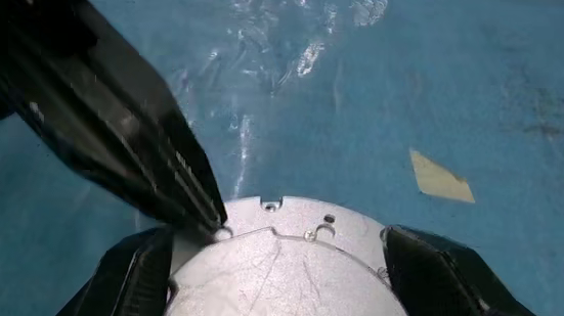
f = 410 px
The distance between the camera and the small tan scrap comes out to 16 centimeters.
